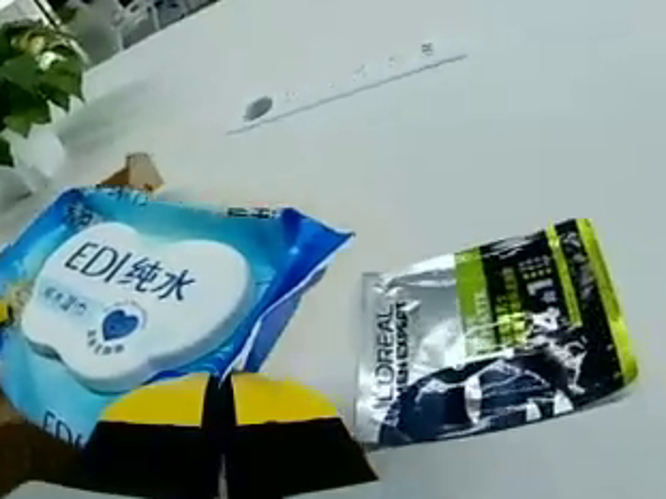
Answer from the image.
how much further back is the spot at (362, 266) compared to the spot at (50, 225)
It's 12.8 cm deeper.
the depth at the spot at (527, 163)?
Depth: 31.1 cm.
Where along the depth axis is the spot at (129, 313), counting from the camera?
The depth is 14.4 cm.
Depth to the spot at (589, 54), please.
I'd estimate 34.5 cm.
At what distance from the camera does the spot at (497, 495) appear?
Depth: 19.5 cm.
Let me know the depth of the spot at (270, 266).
About 14.8 cm.
